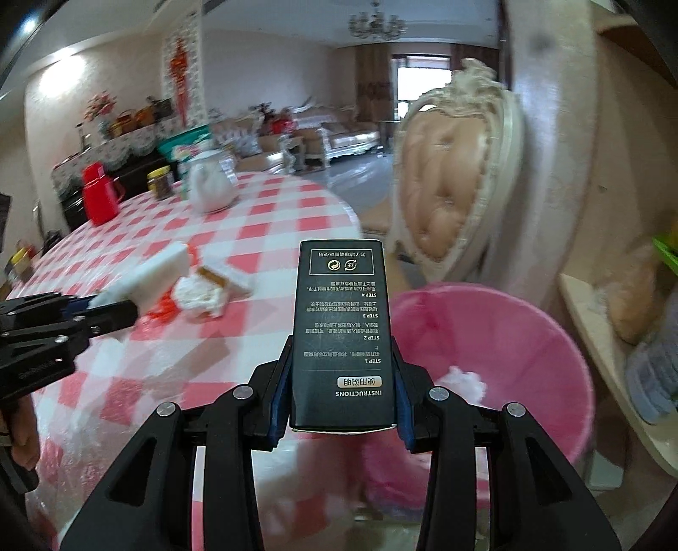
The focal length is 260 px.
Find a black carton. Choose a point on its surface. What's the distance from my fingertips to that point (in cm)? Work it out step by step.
Where the fingertips would meet: pixel (344, 351), depth ~ 12.9 cm
Black carton: pixel (341, 335), depth ~ 9.9 cm
Forward = object depth - fingertip depth = 9.9 - 12.9 = -3.0 cm
Right of the fingertips ~ -0.1 cm
Down from the fingertips ~ -1.5 cm
Straight-line distance = sqrt(forward**2 + right**2 + down**2) = sqrt((-3.0)**2 + (-0.1)**2 + (-1.5)**2) = 3.4 cm
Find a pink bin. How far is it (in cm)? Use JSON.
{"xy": [509, 339], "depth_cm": 28.2}
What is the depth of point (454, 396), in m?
0.074
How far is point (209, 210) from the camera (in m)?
0.546
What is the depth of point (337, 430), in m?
0.082
